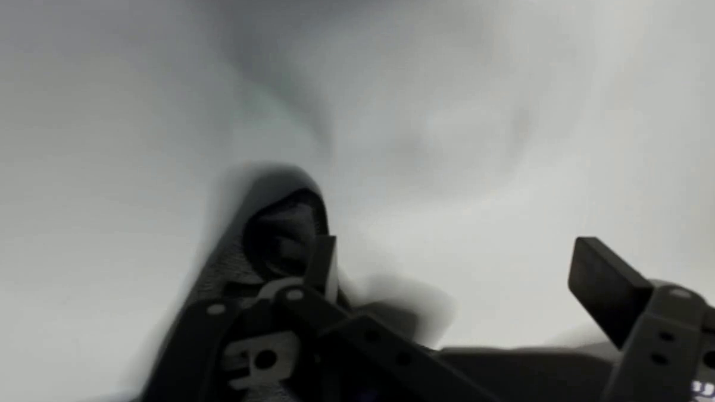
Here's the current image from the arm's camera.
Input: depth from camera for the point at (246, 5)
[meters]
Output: Roughly 0.173 meters
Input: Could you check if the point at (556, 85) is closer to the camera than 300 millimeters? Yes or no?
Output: Yes
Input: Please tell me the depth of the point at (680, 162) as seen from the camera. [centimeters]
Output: Roughly 22.9 centimeters
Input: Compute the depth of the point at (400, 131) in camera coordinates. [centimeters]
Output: Roughly 20.7 centimeters
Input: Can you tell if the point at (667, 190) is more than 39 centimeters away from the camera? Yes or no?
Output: No
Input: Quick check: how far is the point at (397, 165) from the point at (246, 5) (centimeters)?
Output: Roughly 9.7 centimeters
